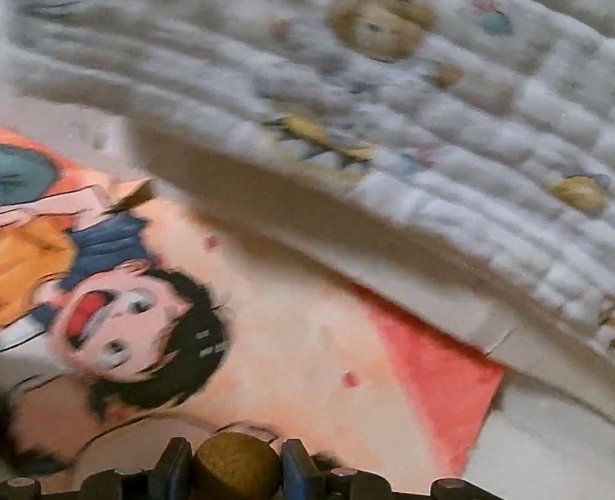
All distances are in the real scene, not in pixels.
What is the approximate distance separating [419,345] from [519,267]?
0.073m

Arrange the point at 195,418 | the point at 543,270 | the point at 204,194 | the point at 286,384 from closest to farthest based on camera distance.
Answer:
the point at 543,270, the point at 195,418, the point at 286,384, the point at 204,194

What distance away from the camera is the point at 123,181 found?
0.870ft

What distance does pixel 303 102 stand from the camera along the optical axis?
0.153 m

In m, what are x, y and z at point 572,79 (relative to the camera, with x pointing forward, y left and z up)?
(0.121, -0.077, 0.051)

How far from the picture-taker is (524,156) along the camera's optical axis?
13.8 centimetres

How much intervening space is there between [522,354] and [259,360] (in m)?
0.111

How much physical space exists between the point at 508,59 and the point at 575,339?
0.098 metres

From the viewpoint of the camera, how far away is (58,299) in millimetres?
204

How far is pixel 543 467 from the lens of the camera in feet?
0.620

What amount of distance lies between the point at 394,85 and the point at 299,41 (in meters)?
0.032

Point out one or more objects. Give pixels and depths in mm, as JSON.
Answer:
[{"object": "small round olive-brown fruit", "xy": [236, 473], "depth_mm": 128}]

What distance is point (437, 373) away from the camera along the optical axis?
0.206 m

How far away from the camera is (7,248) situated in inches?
8.62

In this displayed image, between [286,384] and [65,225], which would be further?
[65,225]

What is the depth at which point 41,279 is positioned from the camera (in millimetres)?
210

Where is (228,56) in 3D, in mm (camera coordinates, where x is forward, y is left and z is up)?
(147, 23, 62)

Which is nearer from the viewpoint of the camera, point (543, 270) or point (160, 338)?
point (543, 270)
